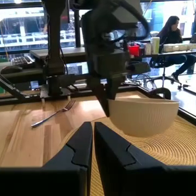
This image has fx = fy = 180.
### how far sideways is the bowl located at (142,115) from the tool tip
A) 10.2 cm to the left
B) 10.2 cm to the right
B

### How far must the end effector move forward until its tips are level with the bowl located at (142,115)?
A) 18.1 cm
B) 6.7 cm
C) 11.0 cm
A

